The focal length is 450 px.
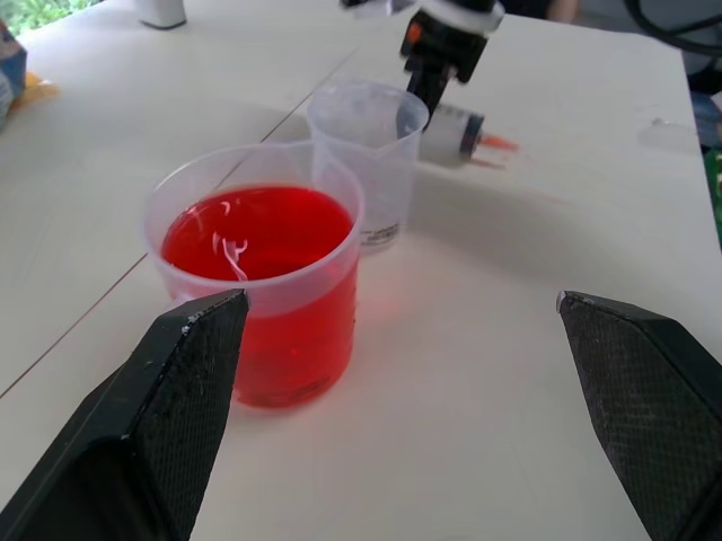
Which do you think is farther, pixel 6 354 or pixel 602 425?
pixel 6 354

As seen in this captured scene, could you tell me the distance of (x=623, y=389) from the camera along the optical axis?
0.077m

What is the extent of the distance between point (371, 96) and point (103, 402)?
269 mm

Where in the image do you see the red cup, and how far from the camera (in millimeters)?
(265,283), 157 millimeters

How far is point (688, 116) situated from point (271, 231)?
0.478 m

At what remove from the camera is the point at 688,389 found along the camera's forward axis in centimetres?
6.2

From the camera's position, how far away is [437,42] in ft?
0.993

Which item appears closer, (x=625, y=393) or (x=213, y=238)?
(x=625, y=393)

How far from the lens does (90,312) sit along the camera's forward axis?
0.875 ft

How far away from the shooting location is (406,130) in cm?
28.9

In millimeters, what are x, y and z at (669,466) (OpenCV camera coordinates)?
(46, 29, 66)

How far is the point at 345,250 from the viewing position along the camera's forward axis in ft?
0.568

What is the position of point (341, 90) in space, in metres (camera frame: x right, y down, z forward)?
(-0.014, -0.118, 0.286)

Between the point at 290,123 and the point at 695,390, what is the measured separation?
402 millimetres

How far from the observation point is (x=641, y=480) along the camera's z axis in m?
0.072

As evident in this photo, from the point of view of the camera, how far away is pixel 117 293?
277 millimetres

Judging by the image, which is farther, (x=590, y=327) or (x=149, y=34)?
(x=149, y=34)

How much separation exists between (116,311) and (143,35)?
0.430m
